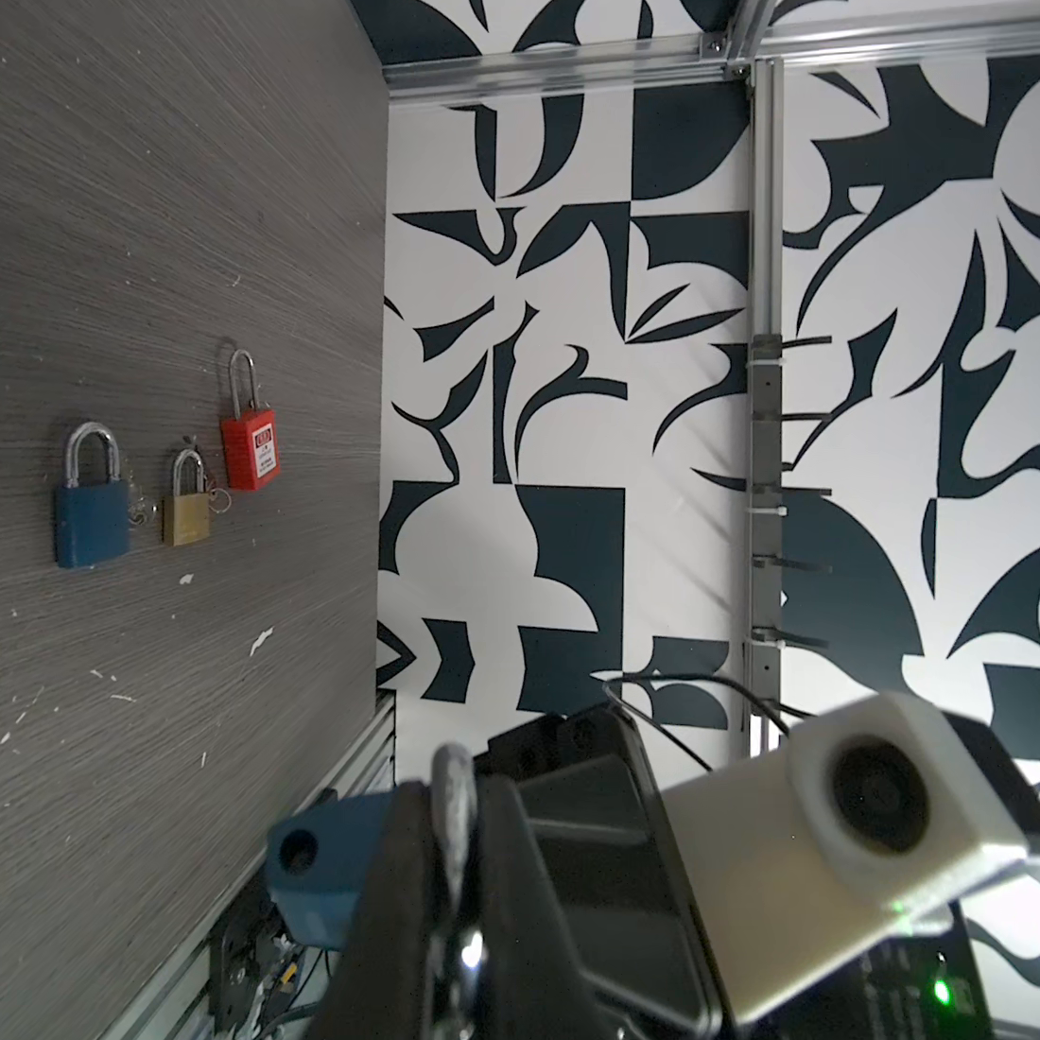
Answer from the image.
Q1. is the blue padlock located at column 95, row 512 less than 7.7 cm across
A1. Yes

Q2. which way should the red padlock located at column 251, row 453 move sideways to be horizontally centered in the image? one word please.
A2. Right

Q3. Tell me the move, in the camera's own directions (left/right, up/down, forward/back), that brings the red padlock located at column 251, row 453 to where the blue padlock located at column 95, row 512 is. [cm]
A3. 3.6 cm left, 2.8 cm down and 12.7 cm back

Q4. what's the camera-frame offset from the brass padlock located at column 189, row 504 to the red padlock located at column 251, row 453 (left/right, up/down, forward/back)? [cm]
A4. 2.3 cm right, 2.9 cm up and 4.8 cm forward

